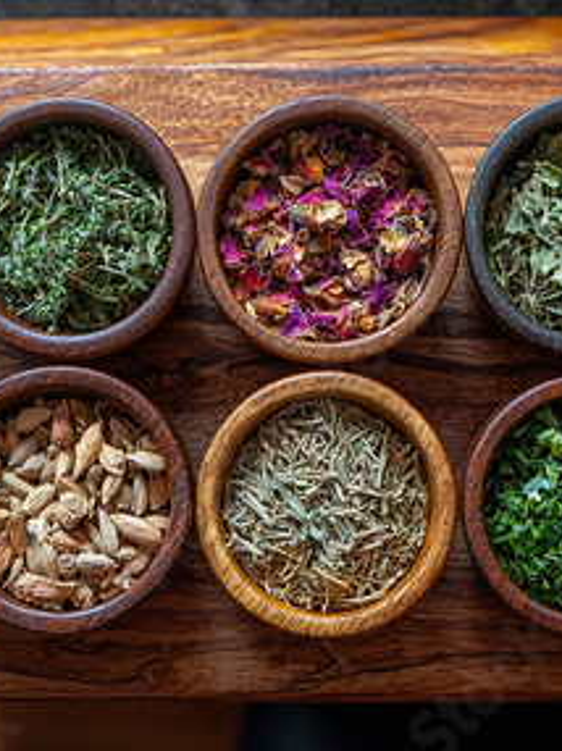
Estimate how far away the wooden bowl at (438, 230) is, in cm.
38.9
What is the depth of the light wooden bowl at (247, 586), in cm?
38.6
